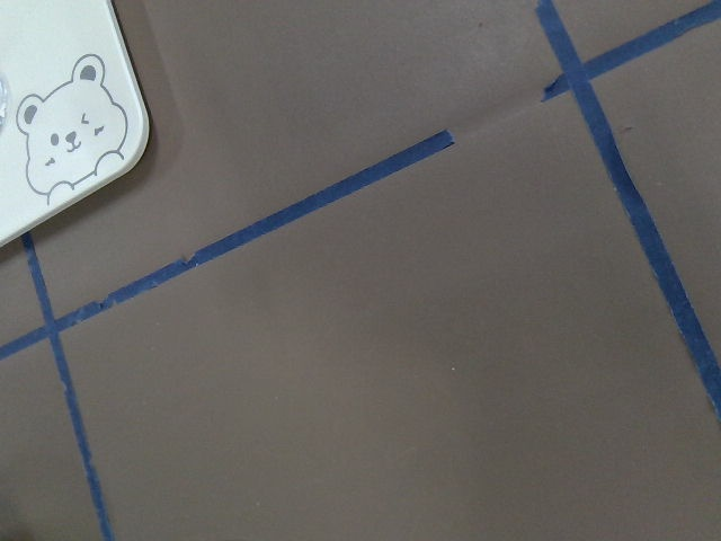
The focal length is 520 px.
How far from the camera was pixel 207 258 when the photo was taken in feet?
1.151

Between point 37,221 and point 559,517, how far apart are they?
40.5cm

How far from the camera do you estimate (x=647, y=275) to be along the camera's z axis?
266mm

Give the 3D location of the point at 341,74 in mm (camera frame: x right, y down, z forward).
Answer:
(-12, -120, 323)

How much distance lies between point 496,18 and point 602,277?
156mm

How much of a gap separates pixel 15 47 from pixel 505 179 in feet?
1.307

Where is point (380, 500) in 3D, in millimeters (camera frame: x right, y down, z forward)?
(11, 137, 308)

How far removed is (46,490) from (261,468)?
18.7 cm

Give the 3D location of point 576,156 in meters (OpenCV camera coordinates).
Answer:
(0.114, -0.060, 0.278)

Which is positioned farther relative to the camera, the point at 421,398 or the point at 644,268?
the point at 421,398

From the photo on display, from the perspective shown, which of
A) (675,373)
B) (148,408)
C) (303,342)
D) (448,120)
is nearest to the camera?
(675,373)

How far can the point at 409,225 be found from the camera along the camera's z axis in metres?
0.307

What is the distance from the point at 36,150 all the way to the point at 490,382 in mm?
375

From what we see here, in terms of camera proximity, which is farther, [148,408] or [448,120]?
[148,408]

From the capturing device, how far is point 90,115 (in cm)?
38.5

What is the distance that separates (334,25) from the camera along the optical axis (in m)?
0.326

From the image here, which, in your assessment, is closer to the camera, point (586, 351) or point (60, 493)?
point (586, 351)

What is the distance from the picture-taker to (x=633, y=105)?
0.885 feet

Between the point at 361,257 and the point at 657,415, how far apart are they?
178 mm

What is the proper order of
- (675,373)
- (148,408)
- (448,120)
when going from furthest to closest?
(148,408)
(448,120)
(675,373)

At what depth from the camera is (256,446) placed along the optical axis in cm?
33.5

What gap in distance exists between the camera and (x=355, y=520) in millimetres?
313

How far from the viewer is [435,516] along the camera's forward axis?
0.975 feet
